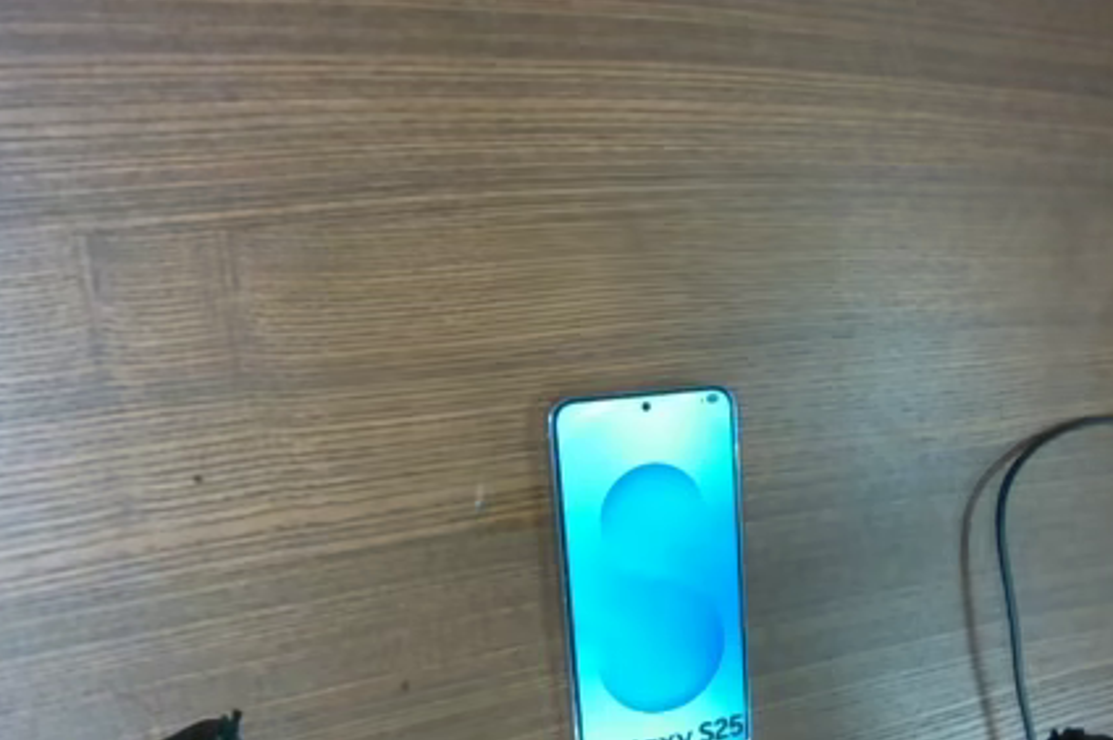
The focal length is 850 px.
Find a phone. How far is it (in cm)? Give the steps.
Pixel: (644, 444)
Edges: (565, 594), (740, 580)
Apparent span = √((740 - 565)² + (594 - 580)²) = 176 px
Actual span ≈ 6.8 cm
Distance = focal length × actual span / apparent span = 850 × 6.8 / 176 = 32.8 cm
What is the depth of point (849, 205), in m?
0.336
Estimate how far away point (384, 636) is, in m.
0.285
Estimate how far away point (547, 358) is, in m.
0.296
